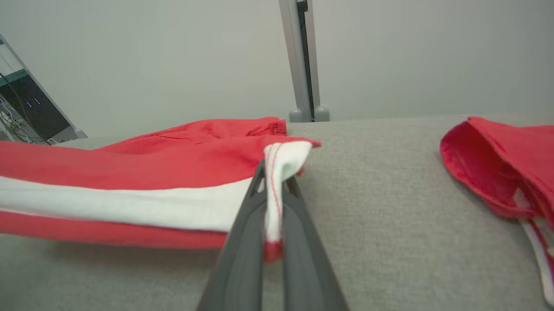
Q: Is point <57, 94> nearer to the camera than point <313, 39>, or the other way round?
A: point <313, 39>
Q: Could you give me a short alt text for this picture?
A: A dark gripper holds the edge of a red and white cloth above a grey surface.
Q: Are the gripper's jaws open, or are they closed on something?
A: Closed on the fabric
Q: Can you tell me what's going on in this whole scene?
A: A dark gripper is pinching part of a red and white striped piece of fabric, which stretches off to the left over a grey surface. Another piece of red fabric with some white on it lies at the right edge. Behind the surface are a plain pale wall and an upright grey metal post.
Q: Could you figure out which of the grey post at pixel <299, 61> and point <491, 249> is farther away?
A: the grey post at pixel <299, 61>
